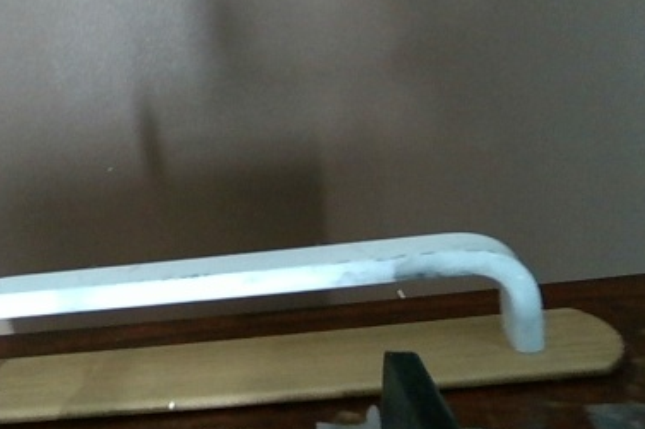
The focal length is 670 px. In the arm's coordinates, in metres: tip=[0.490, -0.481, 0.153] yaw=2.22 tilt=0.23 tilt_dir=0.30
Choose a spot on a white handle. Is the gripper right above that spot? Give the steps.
White handle: at (245, 282)
Going straight down, the gripper lands at: (235, 146)
Error right in the image ≈ 0.014 m
Error up in the image ≈ 0.015 m, ignoring height (the point only appears below the landing spot because of the viewpoint)
Image right, in the arm's axes = (cos(yaw), sin(yaw)) = (cos(2.22), sin(2.22)) = (-0.605, 0.797)
Image up, in the arm's axes = (-sin(yaw), cos(yaw)) = (-0.797, -0.605)
Move = error right × image right + error up × image up = 0.014 × (-0.605, 0.797) + 0.015 × (-0.797, -0.605) = (-0.020, 0.002) m
Target = tip + move = (0.490, -0.481) + (-0.020, 0.002) = (0.470, -0.479) m
Length of the move = √((-0.020)² + 0.002²) = 0.02010 m
Lined up (within 0.02 m)? 0.02010 ≥ 0.02, so no
